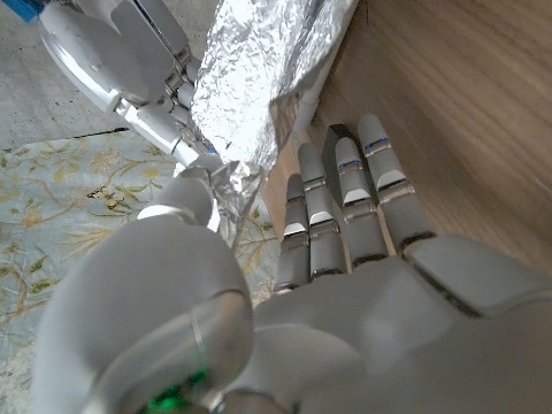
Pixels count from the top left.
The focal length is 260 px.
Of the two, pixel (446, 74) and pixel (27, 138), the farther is pixel (27, 138).
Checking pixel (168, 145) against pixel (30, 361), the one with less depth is pixel (168, 145).
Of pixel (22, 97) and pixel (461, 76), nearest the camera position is pixel (461, 76).
